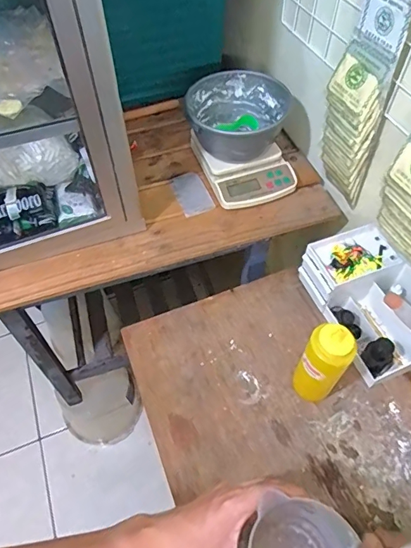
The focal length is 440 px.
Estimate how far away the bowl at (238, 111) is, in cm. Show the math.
Opposite edges: (184, 106), (292, 106)
Physical size ≈ 21.6 cm
Size in the image = 292 − 184 = 108 px
Distance = focal length × physical size ÷ size in the image = 440 × 21.6 ÷ 108 = 88.0 cm
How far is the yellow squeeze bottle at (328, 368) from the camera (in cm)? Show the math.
Opposite edges: (343, 325), (305, 400)
Physical size ≈ 12.3 cm
Size in the image = √((343 − 305)² + (400 − 325)²) = 84 px
Distance = focal length × physical size ÷ size in the image = 440 × 12.3 ÷ 84 = 64.4 cm
